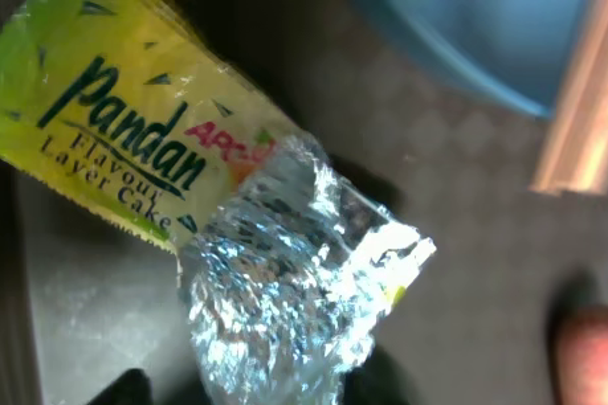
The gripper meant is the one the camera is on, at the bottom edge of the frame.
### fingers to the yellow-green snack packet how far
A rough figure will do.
8 cm

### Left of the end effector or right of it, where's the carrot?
right

